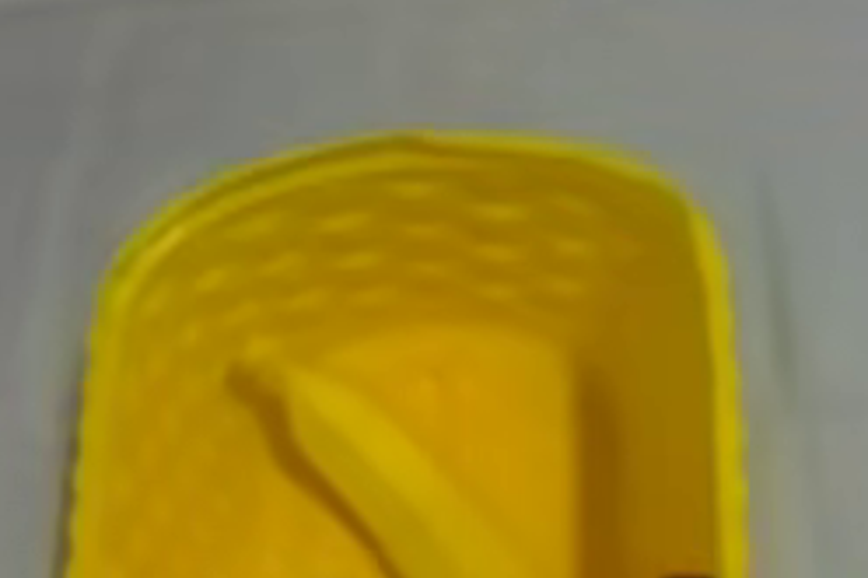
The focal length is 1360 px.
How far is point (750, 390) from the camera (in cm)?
49.8
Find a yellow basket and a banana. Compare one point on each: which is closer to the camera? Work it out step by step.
Yellow basket: pixel (103, 516), depth ~ 39.0 cm
Banana: pixel (418, 523), depth ~ 46.6 cm
Depths: 39.0 < 46.6
Closer to the camera: yellow basket
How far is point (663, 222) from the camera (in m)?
0.409
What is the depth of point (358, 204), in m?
0.439
